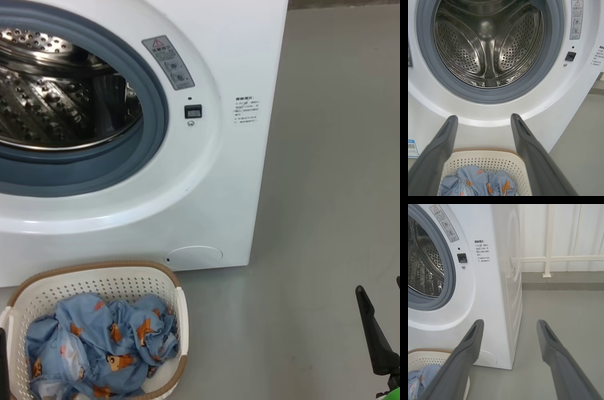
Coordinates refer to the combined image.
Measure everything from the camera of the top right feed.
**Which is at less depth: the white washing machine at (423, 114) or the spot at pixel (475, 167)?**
the white washing machine at (423, 114)

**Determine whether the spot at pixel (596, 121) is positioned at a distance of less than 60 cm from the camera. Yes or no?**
no

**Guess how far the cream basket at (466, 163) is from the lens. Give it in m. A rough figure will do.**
0.45 m

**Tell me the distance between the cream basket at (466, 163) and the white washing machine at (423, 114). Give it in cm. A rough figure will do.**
22 cm

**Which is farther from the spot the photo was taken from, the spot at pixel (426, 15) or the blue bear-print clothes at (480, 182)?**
the blue bear-print clothes at (480, 182)

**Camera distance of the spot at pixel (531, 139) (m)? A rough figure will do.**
0.08 m

